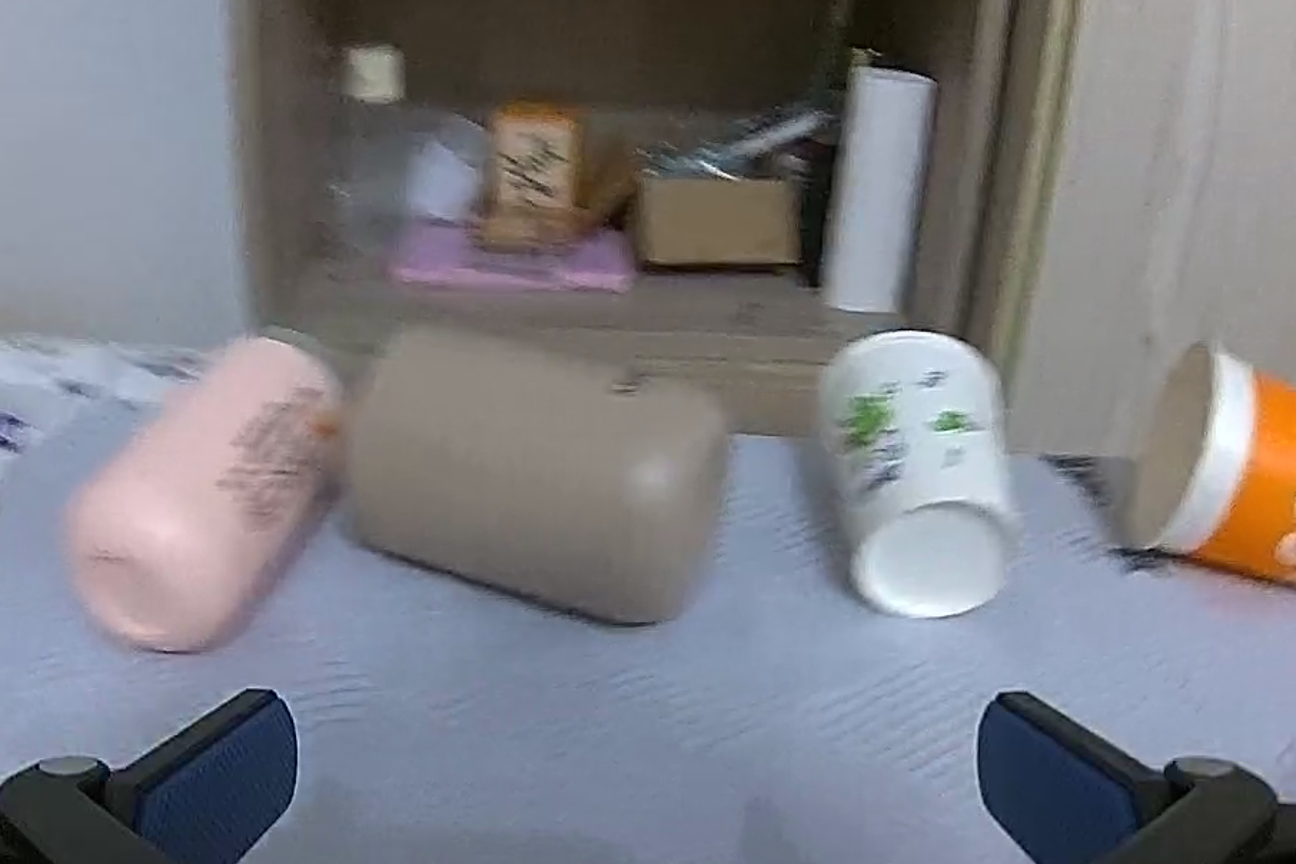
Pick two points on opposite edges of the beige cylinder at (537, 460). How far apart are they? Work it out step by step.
Real size ≈ 7.2 cm
Edges: (505, 589), (563, 358)
Size in the image = √((563 - 505)² + (589 - 358)²) = 238 px
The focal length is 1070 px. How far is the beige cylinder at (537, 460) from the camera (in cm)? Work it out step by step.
Depth = focal length × real size / size in the image = 1070 × 7.2 / 238 = 32.4 cm
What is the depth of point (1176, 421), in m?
0.380
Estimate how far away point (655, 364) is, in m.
0.703
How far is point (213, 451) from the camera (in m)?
0.299
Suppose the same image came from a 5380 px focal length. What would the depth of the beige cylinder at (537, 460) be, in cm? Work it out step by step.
Depth = focal length × real size / size in the image = 5380 × 7.2 / 238 = 162.8 cm
